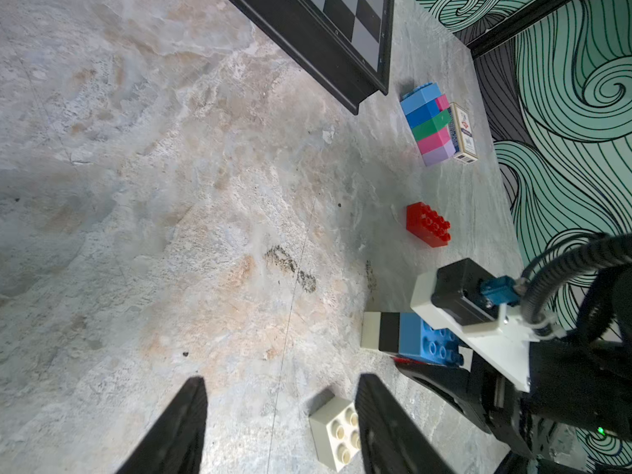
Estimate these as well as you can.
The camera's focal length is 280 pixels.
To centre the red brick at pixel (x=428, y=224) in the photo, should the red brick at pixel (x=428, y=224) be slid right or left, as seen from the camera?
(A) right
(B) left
B
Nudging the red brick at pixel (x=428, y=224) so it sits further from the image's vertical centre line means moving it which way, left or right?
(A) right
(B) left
A
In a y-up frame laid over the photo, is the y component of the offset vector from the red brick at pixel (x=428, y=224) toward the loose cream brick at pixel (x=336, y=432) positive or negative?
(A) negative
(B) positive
A
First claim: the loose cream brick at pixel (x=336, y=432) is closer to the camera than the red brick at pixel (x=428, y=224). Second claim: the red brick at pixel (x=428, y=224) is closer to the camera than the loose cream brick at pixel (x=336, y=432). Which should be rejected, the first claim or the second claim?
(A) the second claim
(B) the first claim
A
